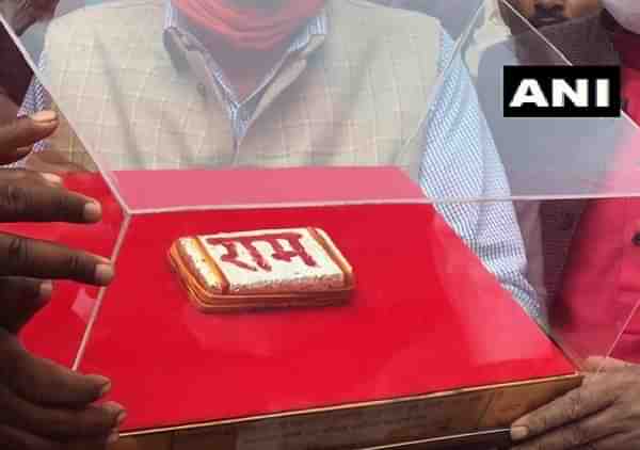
How far is the blue checked shirt from where the picture was taken? Measure in m. Roughly is fine.
1.2
